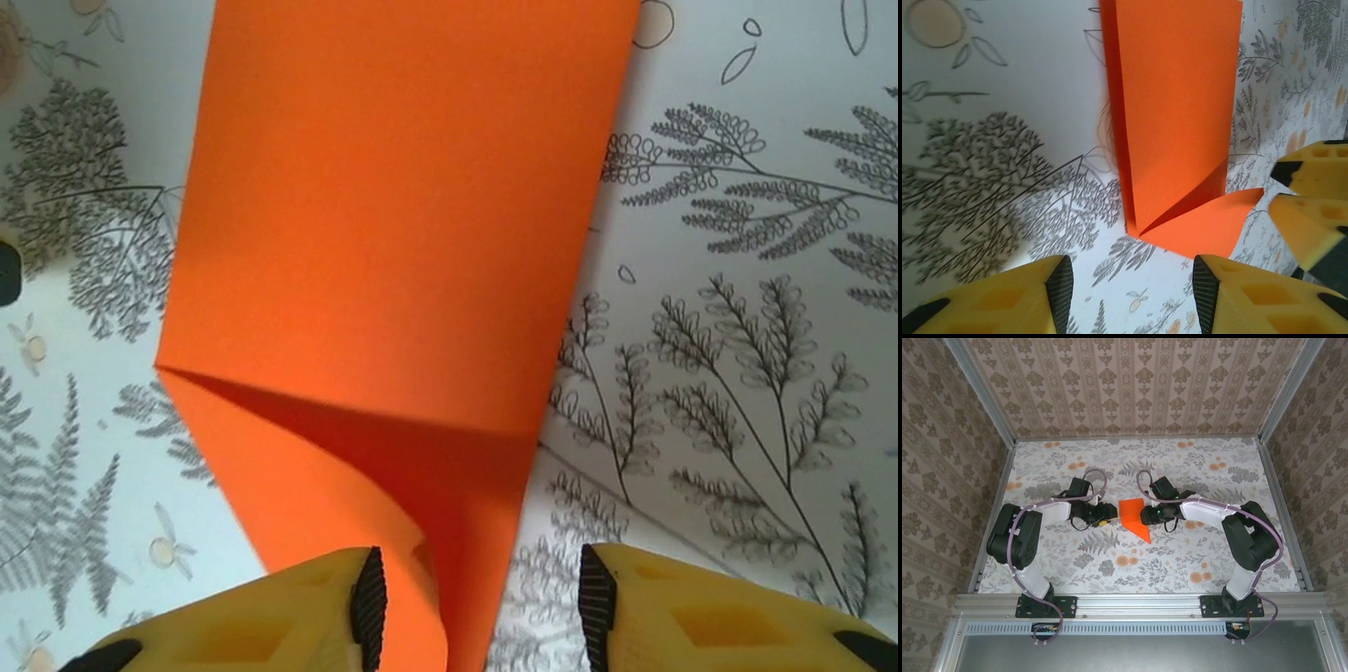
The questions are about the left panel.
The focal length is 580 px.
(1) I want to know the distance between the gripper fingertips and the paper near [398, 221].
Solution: 75mm.
